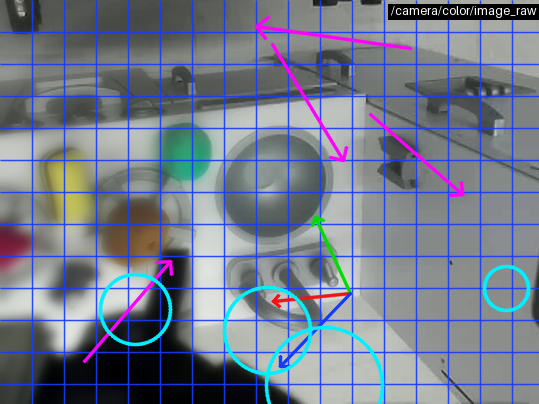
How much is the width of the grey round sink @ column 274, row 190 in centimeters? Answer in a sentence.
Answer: The span of the grey round sink @ column 274, row 190 from edge to edge is 16.1 centimeters.
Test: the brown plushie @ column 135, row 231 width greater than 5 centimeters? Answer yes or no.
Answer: Yes
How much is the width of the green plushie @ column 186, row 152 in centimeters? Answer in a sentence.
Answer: The real-world width of the green plushie @ column 186, row 152 is close to 6.4 centimeters.
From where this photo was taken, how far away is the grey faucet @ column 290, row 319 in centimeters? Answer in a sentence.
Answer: The distance from the camera to the grey faucet @ column 290, row 319 is 80.1 centimeters.
